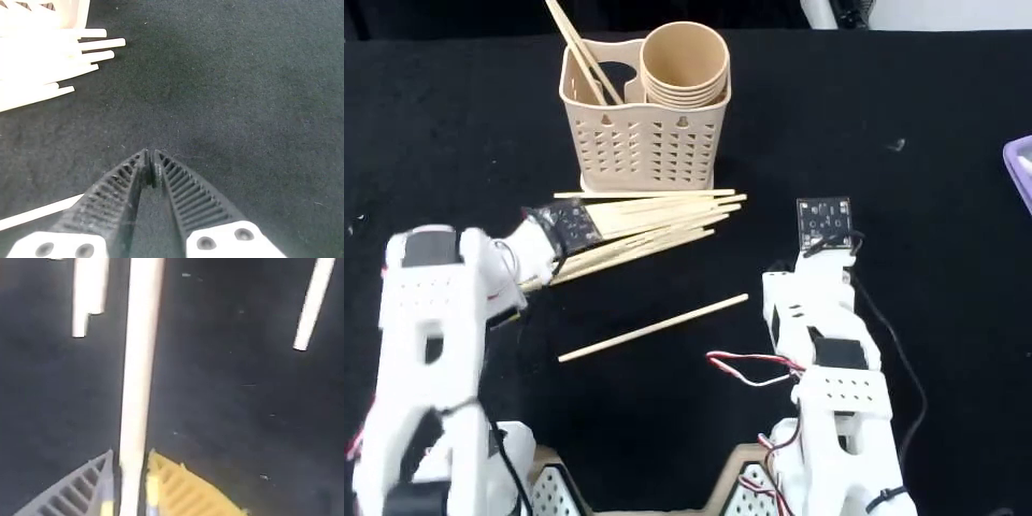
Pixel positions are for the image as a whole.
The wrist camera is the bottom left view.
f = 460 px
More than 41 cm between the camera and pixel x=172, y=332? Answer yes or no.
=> no
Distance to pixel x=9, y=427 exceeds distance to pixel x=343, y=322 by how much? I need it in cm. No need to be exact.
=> 3 cm
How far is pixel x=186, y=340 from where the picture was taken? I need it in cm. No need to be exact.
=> 19 cm
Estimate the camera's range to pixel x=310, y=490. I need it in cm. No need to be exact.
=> 21 cm
